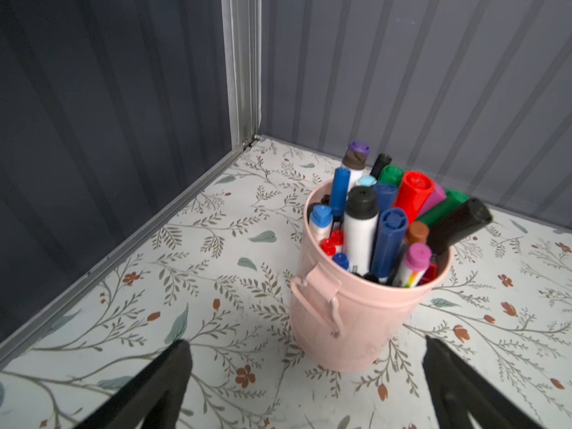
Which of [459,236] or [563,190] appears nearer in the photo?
[459,236]

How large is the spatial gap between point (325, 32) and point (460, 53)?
0.196 metres

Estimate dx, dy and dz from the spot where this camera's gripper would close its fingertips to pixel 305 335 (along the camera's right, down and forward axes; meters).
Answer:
(0.008, 0.038, 0.090)

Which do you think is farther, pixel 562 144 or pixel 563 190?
pixel 563 190

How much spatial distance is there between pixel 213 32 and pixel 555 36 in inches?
17.71

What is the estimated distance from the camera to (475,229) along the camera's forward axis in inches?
4.59

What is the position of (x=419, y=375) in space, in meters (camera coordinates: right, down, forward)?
(0.112, 0.127, 0.193)

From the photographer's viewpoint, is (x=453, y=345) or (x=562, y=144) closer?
(x=453, y=345)

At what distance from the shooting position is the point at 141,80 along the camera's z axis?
286 mm

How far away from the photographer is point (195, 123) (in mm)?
391

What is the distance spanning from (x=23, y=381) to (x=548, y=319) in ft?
1.528

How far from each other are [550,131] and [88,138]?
1.913ft

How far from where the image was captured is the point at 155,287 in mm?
236

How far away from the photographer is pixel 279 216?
0.316 meters

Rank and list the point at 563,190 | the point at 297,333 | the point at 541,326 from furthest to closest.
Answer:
the point at 563,190 > the point at 541,326 > the point at 297,333

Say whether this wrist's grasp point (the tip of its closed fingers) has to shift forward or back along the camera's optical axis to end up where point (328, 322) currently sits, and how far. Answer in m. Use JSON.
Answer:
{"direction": "forward", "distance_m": 0.053}

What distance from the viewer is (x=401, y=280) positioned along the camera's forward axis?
0.378 ft

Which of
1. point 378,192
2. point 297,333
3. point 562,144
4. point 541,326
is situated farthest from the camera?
point 562,144

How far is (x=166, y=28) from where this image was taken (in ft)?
0.967

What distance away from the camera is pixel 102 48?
0.241 metres

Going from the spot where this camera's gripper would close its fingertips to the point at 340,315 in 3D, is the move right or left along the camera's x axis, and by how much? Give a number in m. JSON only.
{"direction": "right", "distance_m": 0.025}

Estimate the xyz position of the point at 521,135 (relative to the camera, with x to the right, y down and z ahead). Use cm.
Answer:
(35.7, -11.2, 33.4)

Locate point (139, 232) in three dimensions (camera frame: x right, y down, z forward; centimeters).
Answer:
(-19.7, 2.3, 34.6)

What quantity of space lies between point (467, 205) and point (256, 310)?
18.4 cm

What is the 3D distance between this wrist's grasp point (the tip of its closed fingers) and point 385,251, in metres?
0.055

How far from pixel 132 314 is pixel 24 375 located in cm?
6.6

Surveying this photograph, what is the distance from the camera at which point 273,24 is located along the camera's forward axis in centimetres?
39.4
